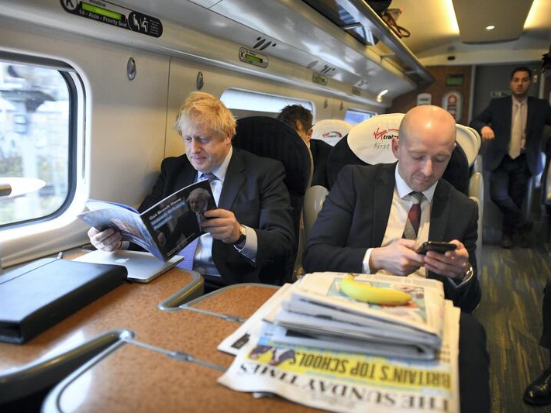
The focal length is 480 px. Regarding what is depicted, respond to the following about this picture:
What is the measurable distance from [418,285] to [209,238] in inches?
49.8

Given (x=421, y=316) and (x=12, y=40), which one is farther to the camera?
(x=12, y=40)

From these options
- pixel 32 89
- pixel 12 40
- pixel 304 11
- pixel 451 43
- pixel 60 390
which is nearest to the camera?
pixel 60 390

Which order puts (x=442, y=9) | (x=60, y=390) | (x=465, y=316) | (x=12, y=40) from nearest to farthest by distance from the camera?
(x=60, y=390) → (x=465, y=316) → (x=12, y=40) → (x=442, y=9)

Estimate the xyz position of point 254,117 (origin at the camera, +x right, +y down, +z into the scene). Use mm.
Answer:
(-120, -510, 2749)

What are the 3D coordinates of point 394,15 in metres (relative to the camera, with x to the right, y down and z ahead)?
(1.39, -2.23, 5.63)

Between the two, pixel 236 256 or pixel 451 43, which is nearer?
pixel 236 256

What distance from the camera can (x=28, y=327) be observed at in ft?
4.09

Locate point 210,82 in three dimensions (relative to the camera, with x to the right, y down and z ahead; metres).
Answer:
(-0.45, -0.86, 3.34)

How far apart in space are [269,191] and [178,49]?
104cm

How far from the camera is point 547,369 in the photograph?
2.69 m

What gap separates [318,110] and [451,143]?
170 inches

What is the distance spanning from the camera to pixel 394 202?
6.95 feet

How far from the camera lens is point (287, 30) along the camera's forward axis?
3.59 meters

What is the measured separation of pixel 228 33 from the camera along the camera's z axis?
3151mm

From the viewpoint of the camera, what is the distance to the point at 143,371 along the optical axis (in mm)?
1103

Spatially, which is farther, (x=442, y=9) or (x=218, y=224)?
(x=442, y=9)

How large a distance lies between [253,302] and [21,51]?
56.3 inches

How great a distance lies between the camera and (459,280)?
1.90m

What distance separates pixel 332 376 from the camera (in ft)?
3.45

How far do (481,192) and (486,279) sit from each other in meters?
2.22

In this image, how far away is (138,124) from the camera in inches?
108

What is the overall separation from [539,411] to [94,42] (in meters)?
2.93
